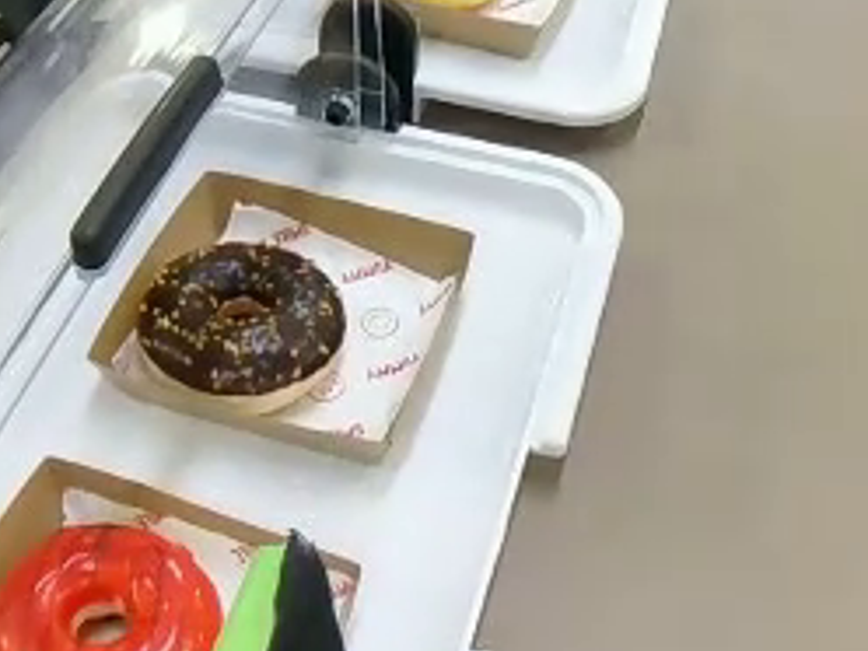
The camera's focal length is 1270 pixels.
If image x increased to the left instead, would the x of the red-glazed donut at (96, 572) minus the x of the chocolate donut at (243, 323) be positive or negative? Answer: Positive.
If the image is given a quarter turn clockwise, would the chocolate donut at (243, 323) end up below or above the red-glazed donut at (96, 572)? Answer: Below.
